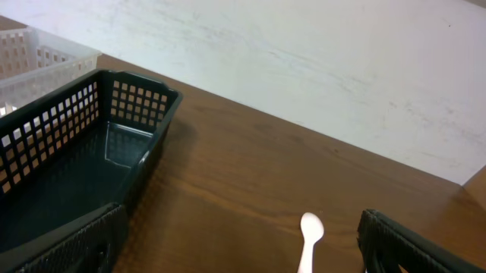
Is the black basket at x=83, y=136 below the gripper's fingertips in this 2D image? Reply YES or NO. NO
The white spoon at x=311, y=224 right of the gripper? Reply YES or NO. YES
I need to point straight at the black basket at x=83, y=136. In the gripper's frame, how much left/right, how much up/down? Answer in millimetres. 219 mm to the left, 72 mm down
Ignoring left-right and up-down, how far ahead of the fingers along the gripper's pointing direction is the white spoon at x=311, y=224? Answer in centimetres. ~19.3 cm
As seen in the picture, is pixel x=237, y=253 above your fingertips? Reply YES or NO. NO
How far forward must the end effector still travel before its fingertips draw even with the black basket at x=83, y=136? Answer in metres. ~0.235 m
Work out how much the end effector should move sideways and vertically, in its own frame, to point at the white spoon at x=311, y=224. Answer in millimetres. 99 mm to the right, 187 mm down
